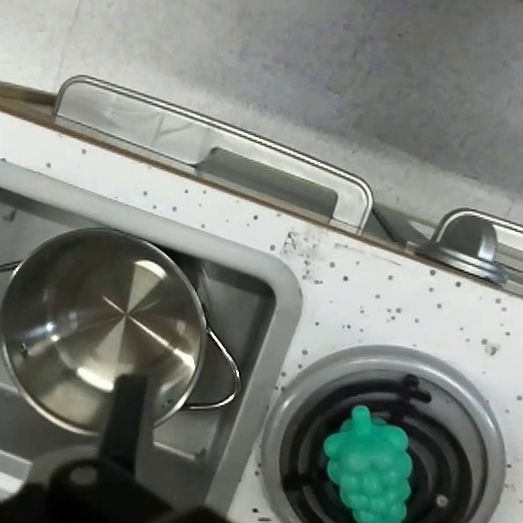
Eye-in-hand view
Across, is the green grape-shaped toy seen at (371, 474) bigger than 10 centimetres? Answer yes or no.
no

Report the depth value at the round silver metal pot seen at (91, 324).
48.9 centimetres

